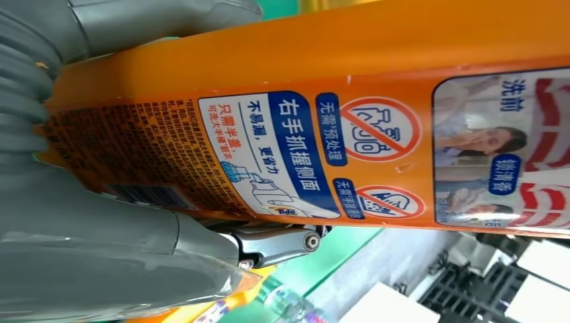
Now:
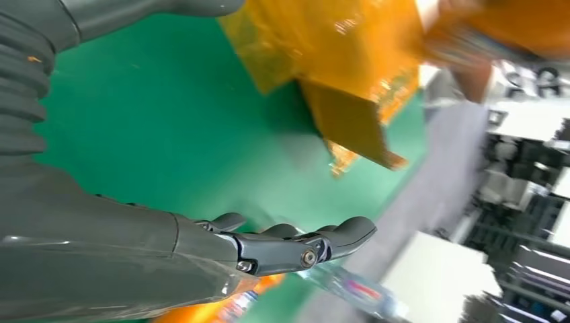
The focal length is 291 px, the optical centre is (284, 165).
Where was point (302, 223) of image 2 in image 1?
hidden
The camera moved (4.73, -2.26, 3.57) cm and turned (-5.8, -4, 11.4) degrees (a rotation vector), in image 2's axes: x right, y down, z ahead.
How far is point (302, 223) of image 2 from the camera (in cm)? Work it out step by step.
In image 1: hidden, so can't triangulate
Estimated depth: about 45.2 cm
